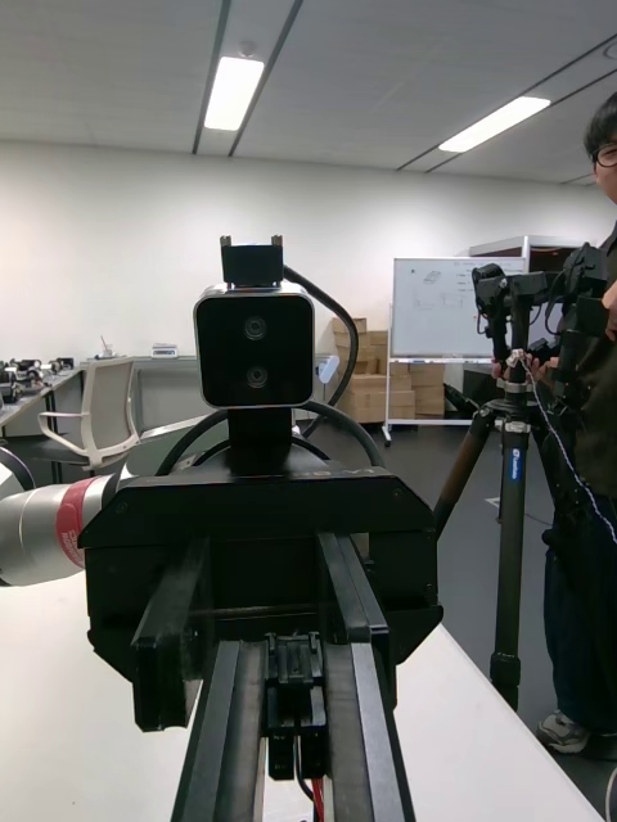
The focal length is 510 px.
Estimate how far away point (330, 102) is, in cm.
424.4
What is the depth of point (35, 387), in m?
3.49
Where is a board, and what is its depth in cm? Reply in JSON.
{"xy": [429, 306], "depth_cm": 510.8}
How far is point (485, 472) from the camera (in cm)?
421.0
